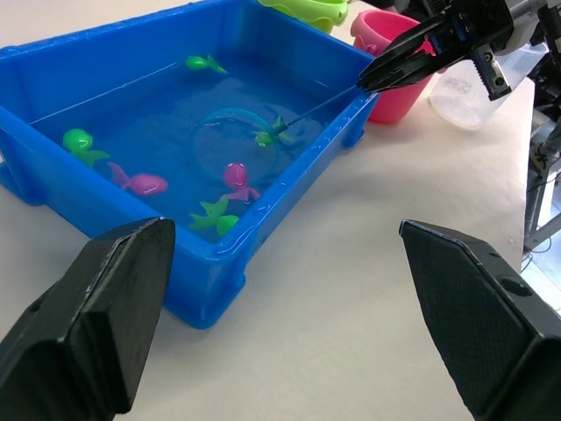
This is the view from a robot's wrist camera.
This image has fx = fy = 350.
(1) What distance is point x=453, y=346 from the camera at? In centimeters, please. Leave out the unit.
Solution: 7.4
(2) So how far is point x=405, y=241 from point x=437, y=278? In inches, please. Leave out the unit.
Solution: 0.8
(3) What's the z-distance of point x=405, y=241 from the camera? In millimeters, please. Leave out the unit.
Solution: 98
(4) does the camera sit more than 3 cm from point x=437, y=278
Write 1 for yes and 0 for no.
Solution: 1
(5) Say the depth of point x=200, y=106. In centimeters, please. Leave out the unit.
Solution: 31.1
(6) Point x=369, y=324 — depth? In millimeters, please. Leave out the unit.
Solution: 224
